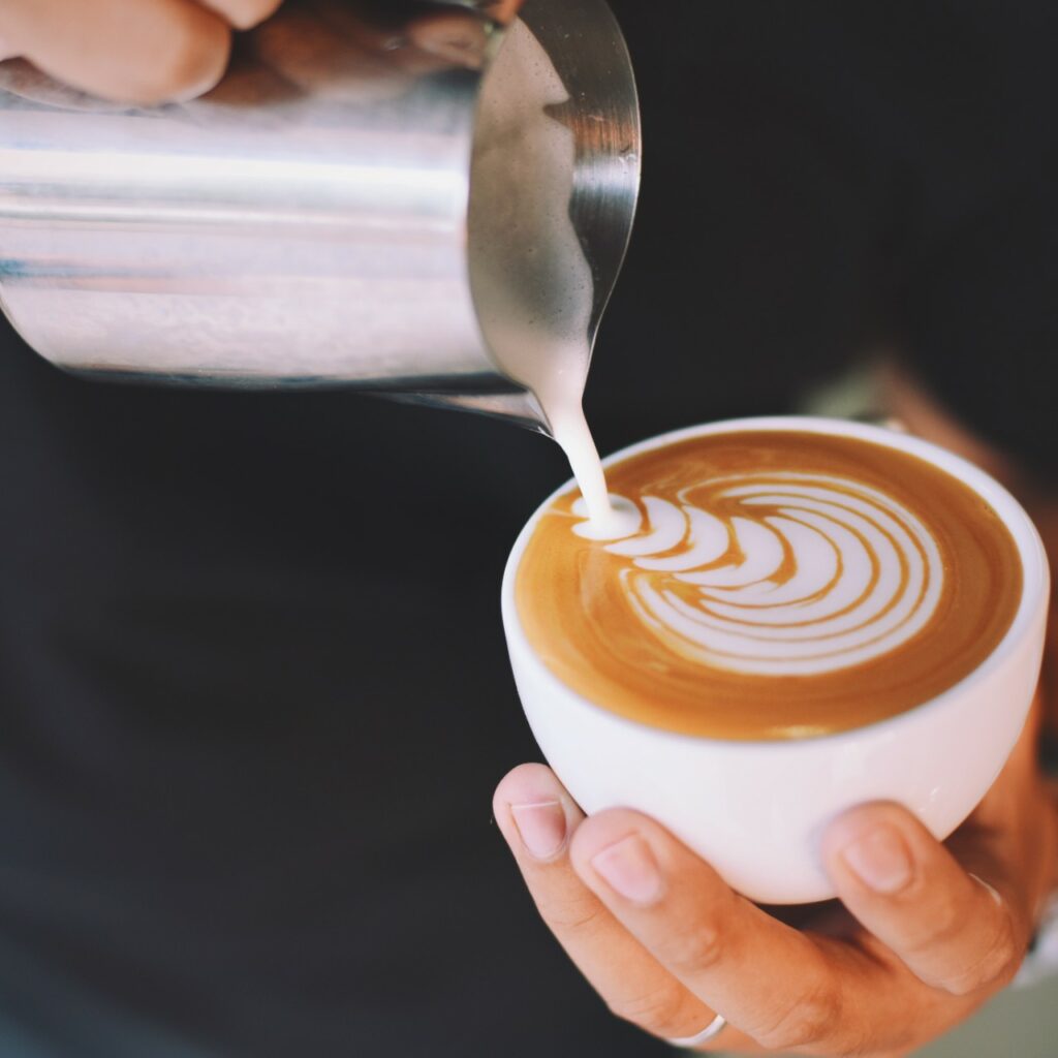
please estimate depth for the white ceramic cup
I need it in inches. Answer in a sentence.
=> Relative to the camera, the white ceramic cup sits at a depth of 11.6 inches.
Ignore everything else; how wide is the white ceramic cup, in inches? Answer in a sentence.
=> To grasp the white ceramic cup, the gripper must open about 3.5 inches.
